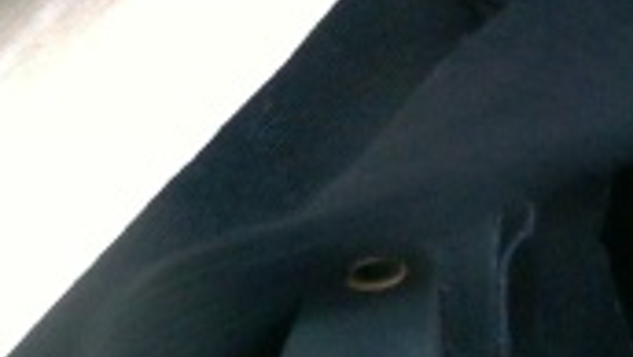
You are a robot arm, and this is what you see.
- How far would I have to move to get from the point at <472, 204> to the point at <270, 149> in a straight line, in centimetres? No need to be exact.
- Just about 4 centimetres.
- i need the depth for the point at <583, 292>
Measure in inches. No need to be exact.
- Maybe 4 inches.
